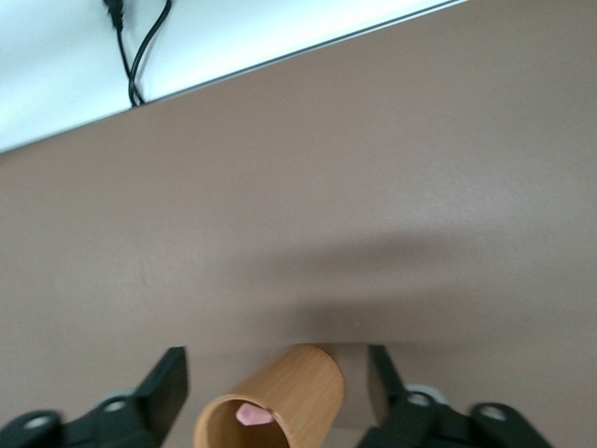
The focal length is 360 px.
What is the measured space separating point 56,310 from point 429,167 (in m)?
0.497

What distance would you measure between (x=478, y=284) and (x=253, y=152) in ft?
0.834

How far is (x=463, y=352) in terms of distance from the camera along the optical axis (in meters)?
0.316

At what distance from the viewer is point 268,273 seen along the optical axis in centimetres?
37.9

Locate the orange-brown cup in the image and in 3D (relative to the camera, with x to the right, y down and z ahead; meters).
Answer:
[280,402], at (-0.014, 0.122, 0.248)

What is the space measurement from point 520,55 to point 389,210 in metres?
0.171

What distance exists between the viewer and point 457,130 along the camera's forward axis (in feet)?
1.053

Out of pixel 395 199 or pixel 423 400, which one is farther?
pixel 395 199

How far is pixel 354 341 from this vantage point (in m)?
0.347

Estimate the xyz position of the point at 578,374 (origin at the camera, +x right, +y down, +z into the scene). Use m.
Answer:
(0.223, 0.120, 0.287)

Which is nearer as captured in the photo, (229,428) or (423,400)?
(423,400)

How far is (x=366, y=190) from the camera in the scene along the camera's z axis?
0.347 metres

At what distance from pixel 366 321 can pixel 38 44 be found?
579 mm

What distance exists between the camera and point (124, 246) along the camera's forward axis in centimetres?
44.2

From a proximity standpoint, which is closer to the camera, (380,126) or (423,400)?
(423,400)

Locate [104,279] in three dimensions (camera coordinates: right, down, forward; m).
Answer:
(-0.247, 0.068, 0.452)

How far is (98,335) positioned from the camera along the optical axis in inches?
17.86

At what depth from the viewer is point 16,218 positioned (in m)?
0.507
